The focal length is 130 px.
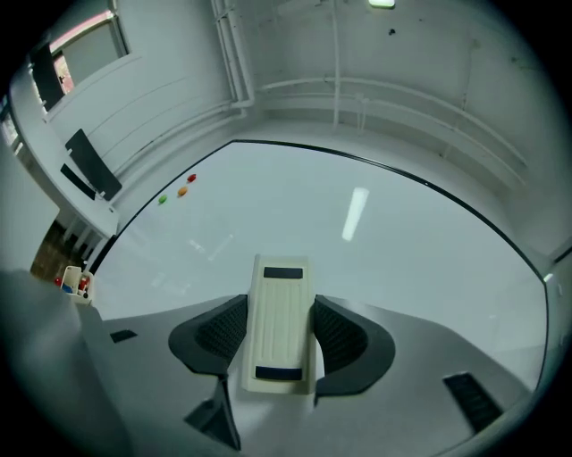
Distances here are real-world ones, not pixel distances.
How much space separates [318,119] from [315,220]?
2.158 meters

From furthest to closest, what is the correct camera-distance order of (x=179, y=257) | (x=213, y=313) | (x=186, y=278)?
(x=179, y=257)
(x=186, y=278)
(x=213, y=313)

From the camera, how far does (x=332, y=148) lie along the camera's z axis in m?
1.071

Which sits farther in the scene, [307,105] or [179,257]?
[307,105]

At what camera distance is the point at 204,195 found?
270 mm

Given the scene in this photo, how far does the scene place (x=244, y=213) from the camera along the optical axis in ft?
0.692

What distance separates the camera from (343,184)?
0.219 metres

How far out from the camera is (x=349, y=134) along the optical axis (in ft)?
4.068

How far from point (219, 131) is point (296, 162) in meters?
2.013

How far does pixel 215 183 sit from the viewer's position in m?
0.289

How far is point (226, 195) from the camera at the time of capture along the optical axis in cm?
25.2

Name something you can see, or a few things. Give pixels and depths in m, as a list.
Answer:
- eraser [281, 325]: 0.084 m

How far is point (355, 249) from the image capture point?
0.486 ft

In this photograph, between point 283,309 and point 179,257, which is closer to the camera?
point 283,309

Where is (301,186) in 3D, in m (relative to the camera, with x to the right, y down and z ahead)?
(0.030, -0.072, 0.229)

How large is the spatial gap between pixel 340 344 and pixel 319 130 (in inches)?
71.79

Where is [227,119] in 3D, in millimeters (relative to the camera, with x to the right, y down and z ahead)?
(-808, -1551, 1521)

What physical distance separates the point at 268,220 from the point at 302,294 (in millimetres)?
124
